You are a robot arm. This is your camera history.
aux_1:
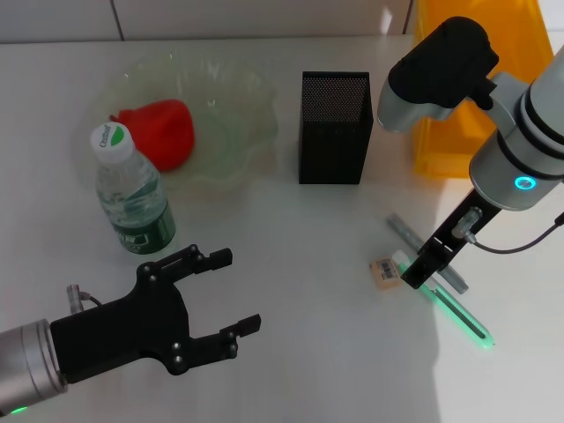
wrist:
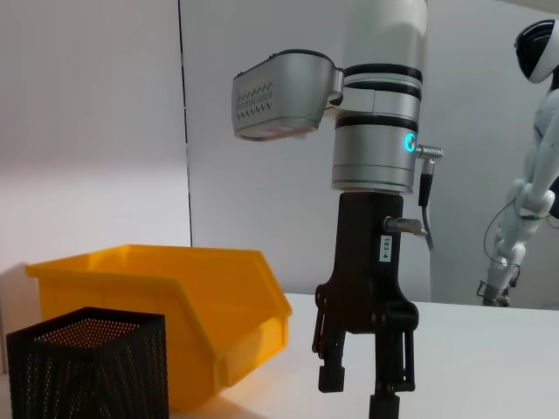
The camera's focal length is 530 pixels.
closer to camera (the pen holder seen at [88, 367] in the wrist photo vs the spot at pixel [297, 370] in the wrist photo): the pen holder seen at [88, 367] in the wrist photo
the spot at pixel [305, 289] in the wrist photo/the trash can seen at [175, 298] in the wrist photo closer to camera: the trash can seen at [175, 298] in the wrist photo
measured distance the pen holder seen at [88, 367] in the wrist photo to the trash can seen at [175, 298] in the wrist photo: 12.8 cm
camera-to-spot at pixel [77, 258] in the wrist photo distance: 56.1 cm
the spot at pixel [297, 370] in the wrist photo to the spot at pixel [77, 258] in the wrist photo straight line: 25.6 cm
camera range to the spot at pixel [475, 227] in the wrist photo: 235.1 cm
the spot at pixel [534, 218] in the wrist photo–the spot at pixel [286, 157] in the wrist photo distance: 118.4 cm
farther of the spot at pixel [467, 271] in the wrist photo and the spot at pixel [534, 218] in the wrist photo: the spot at pixel [467, 271] in the wrist photo
